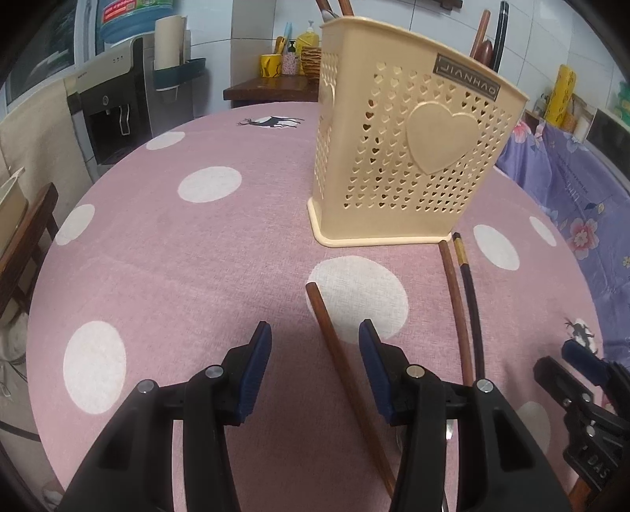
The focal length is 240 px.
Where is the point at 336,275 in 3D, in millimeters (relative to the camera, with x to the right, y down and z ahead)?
(15, 8, 168)

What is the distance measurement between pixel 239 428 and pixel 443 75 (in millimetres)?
213

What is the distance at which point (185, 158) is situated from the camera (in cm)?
25.9

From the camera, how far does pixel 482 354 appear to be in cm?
13.4

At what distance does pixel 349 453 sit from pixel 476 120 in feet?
0.672

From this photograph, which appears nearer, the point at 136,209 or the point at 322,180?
the point at 322,180

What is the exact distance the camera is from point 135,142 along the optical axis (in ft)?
1.705

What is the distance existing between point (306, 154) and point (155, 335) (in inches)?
10.07

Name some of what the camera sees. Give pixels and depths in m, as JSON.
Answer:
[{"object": "cream plastic utensil holder", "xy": [402, 158], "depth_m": 0.129}, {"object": "pink dotted tablecloth", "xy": [177, 256], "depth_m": 0.164}, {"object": "brown wooden chopstick", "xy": [339, 355], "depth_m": 0.131}]

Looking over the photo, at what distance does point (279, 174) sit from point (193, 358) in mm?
199

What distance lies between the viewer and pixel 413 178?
14.3 centimetres

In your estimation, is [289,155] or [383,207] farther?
[289,155]

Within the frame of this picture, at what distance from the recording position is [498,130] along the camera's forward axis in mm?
109

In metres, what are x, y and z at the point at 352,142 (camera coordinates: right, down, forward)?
(0.020, -0.066, 0.118)

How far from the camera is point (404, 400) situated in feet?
0.214

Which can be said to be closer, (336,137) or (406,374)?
(406,374)

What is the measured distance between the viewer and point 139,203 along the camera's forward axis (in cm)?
20.0

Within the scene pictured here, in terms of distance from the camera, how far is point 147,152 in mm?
275
